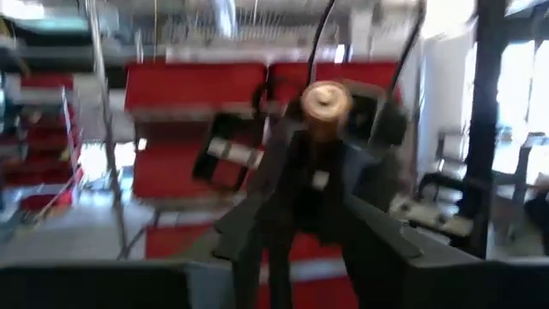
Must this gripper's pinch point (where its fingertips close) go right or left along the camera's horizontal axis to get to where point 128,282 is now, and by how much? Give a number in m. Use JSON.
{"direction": "left", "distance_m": 0.029}

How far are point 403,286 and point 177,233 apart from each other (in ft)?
3.653

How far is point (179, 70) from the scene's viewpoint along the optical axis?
85.5 cm

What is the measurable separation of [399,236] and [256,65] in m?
0.905

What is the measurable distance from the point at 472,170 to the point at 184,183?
0.793 metres

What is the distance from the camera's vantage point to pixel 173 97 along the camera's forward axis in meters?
0.833

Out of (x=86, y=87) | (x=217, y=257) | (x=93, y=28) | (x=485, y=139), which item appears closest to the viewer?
(x=217, y=257)

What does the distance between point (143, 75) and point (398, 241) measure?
0.910 metres

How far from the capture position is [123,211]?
884 millimetres

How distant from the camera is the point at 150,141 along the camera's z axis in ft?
3.036

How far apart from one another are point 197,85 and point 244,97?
14.6cm

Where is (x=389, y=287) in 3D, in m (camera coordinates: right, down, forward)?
(0.027, 0.032, 0.067)

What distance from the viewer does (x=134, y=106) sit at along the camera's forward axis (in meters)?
0.801

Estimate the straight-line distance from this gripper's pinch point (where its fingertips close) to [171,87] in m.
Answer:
0.830

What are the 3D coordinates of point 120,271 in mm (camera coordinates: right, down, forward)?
(-20, 14, 34)

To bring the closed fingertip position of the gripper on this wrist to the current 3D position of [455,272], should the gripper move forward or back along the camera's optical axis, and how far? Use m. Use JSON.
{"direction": "back", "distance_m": 0.064}

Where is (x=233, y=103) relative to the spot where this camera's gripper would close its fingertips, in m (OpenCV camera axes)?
(-0.143, -0.185, 0.760)

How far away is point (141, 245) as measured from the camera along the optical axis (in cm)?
103.4

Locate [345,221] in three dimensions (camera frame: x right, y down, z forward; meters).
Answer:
(0.023, 0.021, 0.092)

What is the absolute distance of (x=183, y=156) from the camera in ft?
3.085

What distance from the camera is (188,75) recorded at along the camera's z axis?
2.818ft

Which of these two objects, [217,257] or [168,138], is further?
[168,138]

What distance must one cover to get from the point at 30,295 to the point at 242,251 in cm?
3.7

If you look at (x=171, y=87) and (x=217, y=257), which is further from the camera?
(x=171, y=87)

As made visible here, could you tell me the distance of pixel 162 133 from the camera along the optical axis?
0.917m

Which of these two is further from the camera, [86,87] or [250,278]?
[86,87]

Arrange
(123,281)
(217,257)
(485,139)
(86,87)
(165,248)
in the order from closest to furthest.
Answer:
1. (123,281)
2. (217,257)
3. (485,139)
4. (165,248)
5. (86,87)
